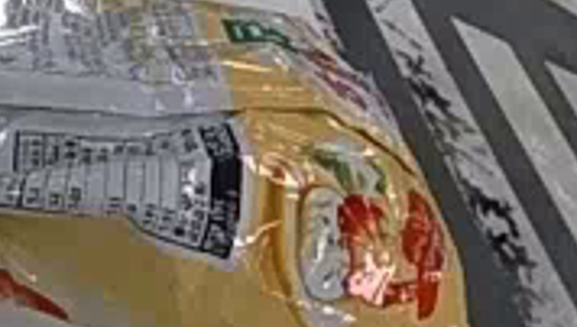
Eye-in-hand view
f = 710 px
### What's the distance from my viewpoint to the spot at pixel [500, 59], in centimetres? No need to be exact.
361 cm

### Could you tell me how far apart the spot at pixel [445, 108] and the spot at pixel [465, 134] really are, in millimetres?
126 mm

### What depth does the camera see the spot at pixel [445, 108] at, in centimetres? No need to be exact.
281 cm

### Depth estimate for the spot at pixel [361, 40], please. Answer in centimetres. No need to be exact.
264 cm

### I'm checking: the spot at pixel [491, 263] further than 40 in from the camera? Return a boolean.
true

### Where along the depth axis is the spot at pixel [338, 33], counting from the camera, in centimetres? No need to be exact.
253 cm

